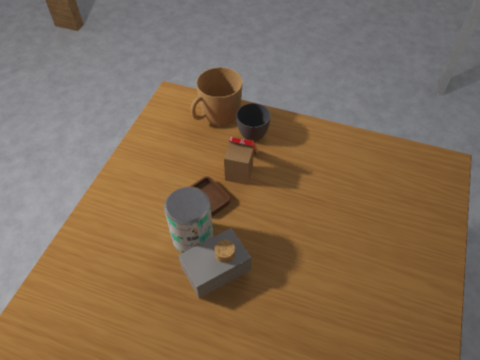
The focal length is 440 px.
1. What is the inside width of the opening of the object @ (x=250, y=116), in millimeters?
Approx. 68 millimetres
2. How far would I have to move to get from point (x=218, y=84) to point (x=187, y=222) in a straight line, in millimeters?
Approx. 408 millimetres
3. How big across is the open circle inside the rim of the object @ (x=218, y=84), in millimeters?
Approx. 93 millimetres
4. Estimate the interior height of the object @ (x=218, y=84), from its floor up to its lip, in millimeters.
Approx. 84 millimetres
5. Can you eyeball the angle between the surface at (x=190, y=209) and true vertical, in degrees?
Approx. 90 deg
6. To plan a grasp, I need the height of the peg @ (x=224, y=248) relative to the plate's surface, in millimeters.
Approx. 18 millimetres
